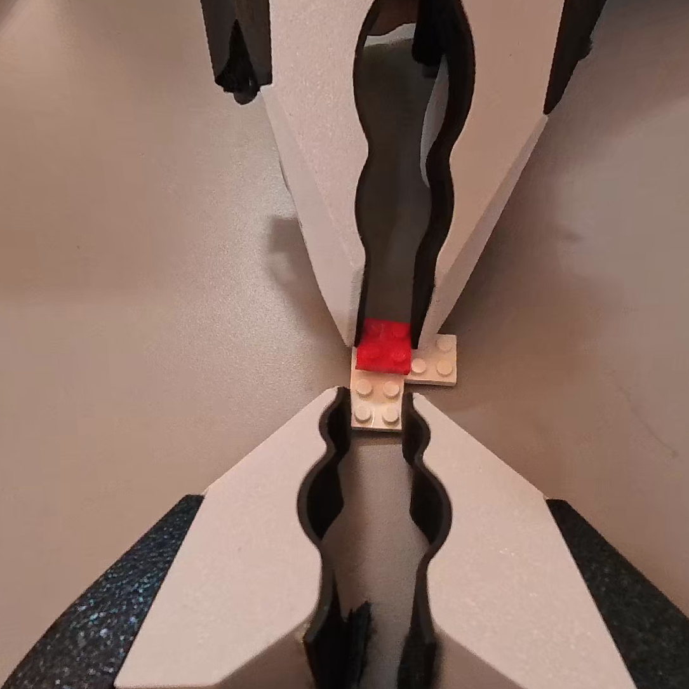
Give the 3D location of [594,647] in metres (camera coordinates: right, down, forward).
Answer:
(0.034, 0.041, 0.060)

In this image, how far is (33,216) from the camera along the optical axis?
200mm

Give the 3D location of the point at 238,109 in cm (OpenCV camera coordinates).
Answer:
(-3.9, -8.4, 22.1)

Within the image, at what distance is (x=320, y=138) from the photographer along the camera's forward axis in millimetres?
130

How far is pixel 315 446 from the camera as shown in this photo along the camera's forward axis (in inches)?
4.19

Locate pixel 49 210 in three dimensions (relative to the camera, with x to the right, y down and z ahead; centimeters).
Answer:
(-10.3, -4.3, 20.1)

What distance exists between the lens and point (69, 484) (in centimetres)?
14.8

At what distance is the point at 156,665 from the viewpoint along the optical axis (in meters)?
0.06

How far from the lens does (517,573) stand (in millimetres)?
73

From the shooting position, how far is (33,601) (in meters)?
0.13

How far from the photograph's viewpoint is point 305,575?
0.07 m

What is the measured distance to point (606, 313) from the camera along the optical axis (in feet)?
0.55
